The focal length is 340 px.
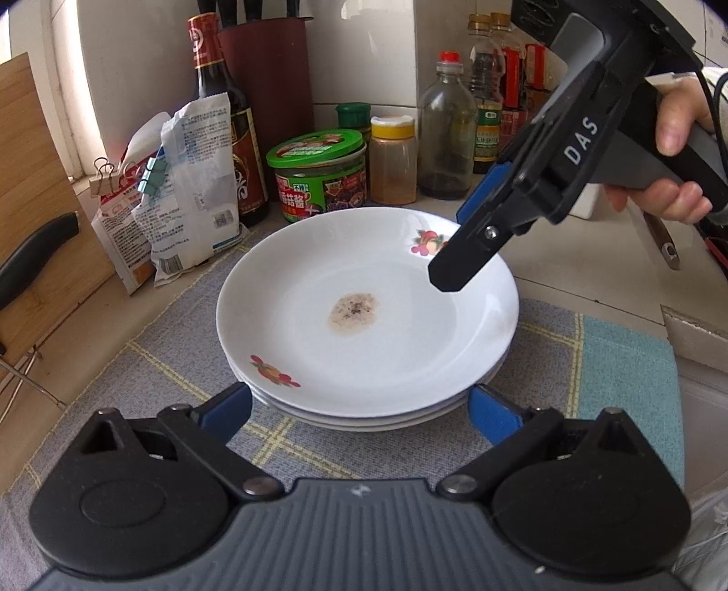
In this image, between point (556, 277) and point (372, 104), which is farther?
point (372, 104)

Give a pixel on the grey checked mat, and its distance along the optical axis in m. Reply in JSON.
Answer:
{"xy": [150, 387], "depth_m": 0.203}

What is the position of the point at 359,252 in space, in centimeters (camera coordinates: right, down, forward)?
(-0.1, -4.1, 25.8)

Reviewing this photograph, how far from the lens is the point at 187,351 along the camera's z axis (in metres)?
0.226

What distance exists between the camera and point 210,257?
0.307 m

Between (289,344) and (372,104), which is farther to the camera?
(372,104)

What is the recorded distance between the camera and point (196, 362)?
0.717ft

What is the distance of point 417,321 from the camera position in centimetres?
21.2

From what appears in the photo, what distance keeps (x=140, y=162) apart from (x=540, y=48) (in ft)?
2.173

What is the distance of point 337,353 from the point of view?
0.200m

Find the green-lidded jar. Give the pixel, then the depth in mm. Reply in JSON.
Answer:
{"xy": [319, 177], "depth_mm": 301}

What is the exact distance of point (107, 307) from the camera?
27.3cm

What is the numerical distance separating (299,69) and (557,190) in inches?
14.53

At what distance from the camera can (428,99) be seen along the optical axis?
0.310 metres

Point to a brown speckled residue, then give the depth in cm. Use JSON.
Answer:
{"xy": [353, 314], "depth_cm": 22.3}

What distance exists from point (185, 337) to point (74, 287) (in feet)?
0.351

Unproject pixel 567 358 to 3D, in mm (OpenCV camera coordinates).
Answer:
(142, 37, 200)

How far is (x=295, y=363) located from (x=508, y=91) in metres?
0.468

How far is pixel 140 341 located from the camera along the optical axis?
234 mm

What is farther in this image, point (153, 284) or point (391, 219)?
point (153, 284)
